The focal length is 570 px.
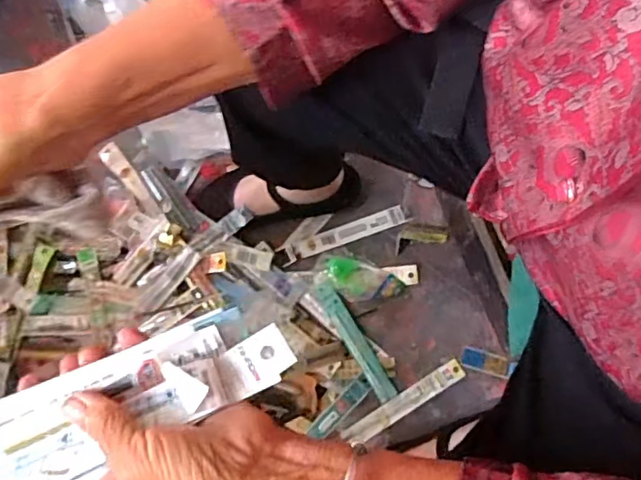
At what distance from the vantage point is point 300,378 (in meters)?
0.75

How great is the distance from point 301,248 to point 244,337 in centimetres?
47.7

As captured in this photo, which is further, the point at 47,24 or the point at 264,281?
the point at 47,24

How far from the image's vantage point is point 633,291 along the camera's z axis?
22.8 cm

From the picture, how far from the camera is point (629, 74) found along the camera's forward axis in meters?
0.21

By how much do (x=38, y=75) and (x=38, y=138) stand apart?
3.0cm

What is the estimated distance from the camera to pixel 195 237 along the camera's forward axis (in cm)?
77.7

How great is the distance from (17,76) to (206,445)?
7.62 inches

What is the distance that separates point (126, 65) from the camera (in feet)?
0.92

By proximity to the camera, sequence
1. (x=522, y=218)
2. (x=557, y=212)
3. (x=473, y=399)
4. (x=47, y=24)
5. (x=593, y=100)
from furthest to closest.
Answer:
(x=47, y=24) → (x=473, y=399) → (x=522, y=218) → (x=557, y=212) → (x=593, y=100)

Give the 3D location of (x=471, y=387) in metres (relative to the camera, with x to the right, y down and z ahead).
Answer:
(0.197, 0.193, 0.731)

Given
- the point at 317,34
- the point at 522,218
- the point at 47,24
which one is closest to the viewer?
the point at 522,218

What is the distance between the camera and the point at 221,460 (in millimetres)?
271

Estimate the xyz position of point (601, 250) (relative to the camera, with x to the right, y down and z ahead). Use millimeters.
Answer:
(120, 5, 236)

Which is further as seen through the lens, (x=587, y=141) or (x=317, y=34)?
(x=317, y=34)

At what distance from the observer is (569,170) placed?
25.0cm

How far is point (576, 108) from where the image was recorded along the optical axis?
0.766 ft

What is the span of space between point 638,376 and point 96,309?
0.69 metres

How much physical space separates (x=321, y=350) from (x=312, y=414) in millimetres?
81

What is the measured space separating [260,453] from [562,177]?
195 mm

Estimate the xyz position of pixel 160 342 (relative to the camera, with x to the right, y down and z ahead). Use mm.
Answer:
(-83, 53, 303)

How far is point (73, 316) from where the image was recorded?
0.80 meters
